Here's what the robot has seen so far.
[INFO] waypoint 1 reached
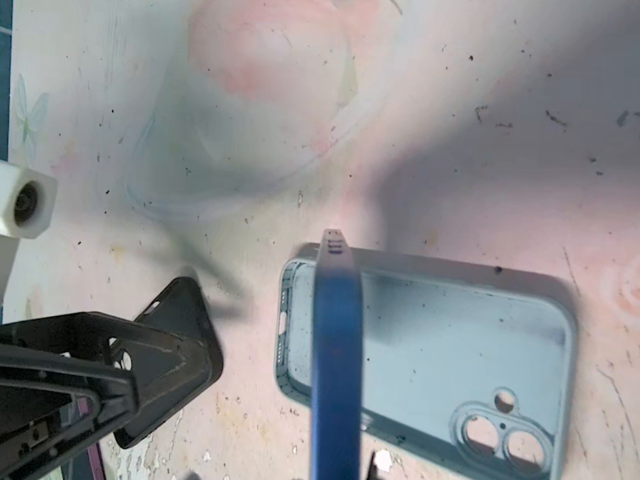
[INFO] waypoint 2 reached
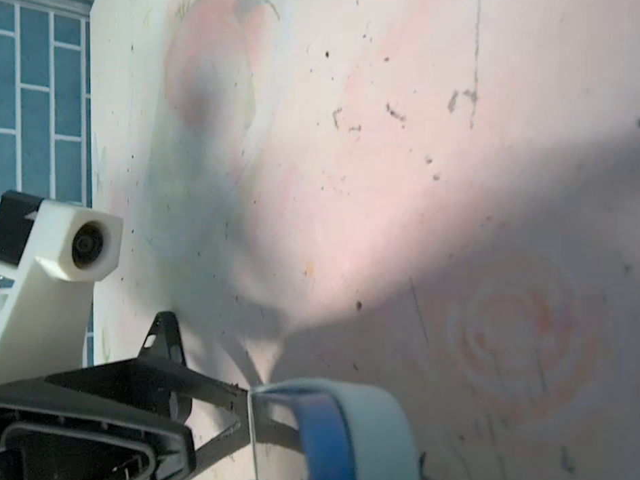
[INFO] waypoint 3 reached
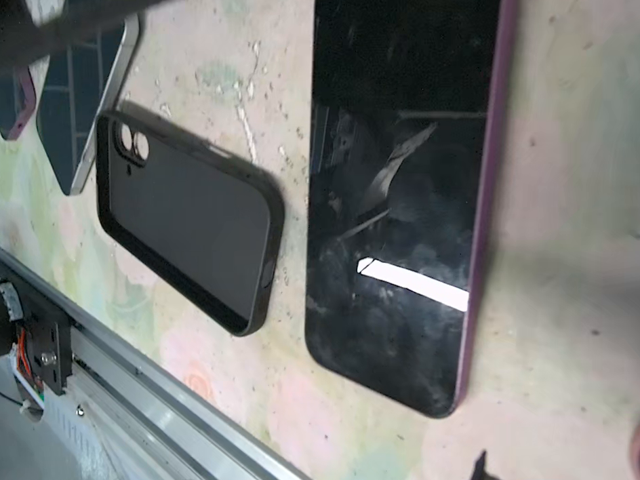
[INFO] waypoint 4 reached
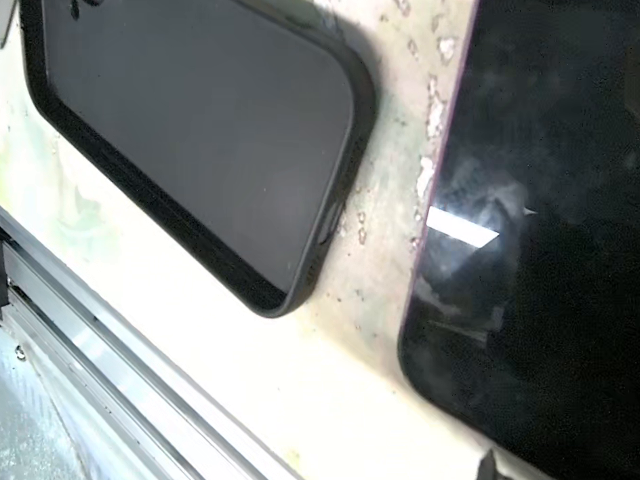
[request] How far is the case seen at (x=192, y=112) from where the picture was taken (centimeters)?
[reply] 13.7 centimetres
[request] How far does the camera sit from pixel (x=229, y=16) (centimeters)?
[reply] 11.5 centimetres
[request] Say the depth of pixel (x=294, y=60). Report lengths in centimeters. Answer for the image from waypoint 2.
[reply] 18.9 centimetres
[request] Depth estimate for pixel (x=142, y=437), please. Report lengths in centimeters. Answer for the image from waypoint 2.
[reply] 15.1 centimetres
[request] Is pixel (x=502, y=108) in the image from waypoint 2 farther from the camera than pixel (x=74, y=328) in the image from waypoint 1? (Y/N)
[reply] N
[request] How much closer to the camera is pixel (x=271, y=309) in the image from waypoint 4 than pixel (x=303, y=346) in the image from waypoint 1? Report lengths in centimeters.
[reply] 13.0 centimetres
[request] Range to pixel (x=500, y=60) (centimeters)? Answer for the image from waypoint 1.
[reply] 19.1 centimetres
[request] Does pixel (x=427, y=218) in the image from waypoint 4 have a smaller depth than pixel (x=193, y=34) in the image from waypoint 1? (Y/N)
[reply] Y
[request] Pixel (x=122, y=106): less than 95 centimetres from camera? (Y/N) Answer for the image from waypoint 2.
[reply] Y
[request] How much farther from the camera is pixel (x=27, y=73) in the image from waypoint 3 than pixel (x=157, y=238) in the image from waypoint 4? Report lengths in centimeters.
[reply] 18.3 centimetres
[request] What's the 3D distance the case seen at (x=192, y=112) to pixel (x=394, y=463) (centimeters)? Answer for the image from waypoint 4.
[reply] 11.1 centimetres
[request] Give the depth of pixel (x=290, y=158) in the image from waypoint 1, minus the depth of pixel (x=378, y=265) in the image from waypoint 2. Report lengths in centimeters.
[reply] 12.1 centimetres
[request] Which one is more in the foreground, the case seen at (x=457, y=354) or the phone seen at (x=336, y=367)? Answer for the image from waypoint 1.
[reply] the phone
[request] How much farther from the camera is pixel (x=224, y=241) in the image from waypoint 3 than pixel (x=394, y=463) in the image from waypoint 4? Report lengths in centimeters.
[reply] 9.8 centimetres
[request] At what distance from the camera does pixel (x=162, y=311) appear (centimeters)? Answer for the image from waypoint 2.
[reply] 35.9 centimetres
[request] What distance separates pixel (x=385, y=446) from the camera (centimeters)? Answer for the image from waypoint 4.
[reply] 12.7 centimetres
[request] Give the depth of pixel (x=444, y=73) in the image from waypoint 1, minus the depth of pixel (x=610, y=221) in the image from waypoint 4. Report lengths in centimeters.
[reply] 13.0 centimetres
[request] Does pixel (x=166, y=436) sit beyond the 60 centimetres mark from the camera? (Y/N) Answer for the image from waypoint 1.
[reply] N
